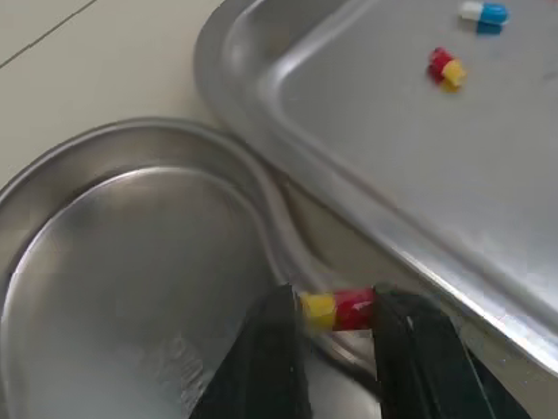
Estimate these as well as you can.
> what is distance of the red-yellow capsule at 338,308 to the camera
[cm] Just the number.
9.7
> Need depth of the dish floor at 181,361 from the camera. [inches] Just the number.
6.1
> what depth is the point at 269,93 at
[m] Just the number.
0.206
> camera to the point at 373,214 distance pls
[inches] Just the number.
6.2
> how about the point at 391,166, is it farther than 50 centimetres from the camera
no
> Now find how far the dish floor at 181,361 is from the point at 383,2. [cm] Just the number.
17.6
